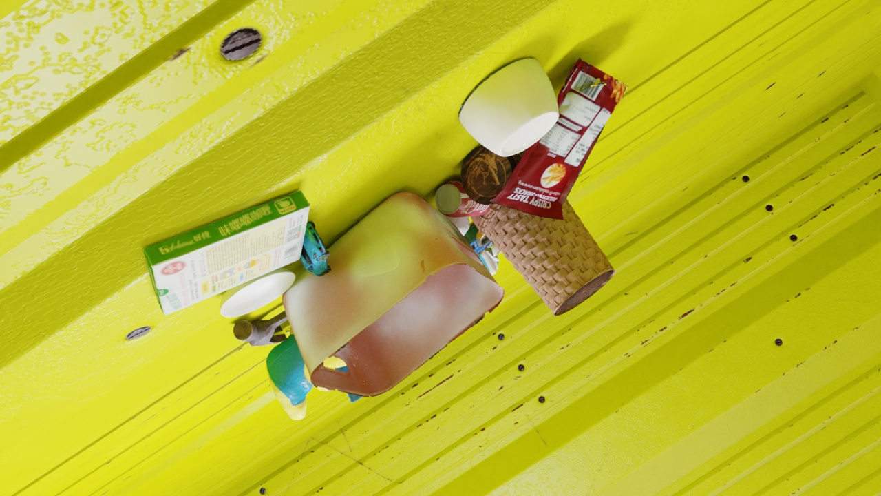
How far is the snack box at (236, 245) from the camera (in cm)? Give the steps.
Edge pixels: (152, 282), (307, 224)
True size ~ 18.0 cm
Apparent size = sqrt((307 - 152)**2 + (282 - 224)**2) = 165 px
Focal length ~ 630 px
Depth = focal length * true size / apparent size = 630 * 18.0 / 165 = 68.7 cm
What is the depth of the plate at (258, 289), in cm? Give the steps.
Edge pixels: (220, 309), (295, 278)
True size ~ 10.5 cm
Apparent size = sqrt((295 - 220)**2 + (309 - 278)**2) = 81 px
Depth = focal length * true size / apparent size = 630 * 10.5 / 81 = 81.7 cm
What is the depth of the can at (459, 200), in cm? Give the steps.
Edge pixels: (436, 206), (489, 206)
True size ~ 8.0 cm
Apparent size = 489 - 436 = 53 px
Depth = focal length * true size / apparent size = 630 * 8.0 / 53 = 95.1 cm
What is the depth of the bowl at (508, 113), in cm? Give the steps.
Edge pixels: (468, 133), (549, 79)
True size ~ 11.4 cm
Apparent size = sqrt((549 - 468)**2 + (133 - 79)**2) = 97 px
Depth = focal length * true size / apparent size = 630 * 11.4 / 97 = 74.0 cm
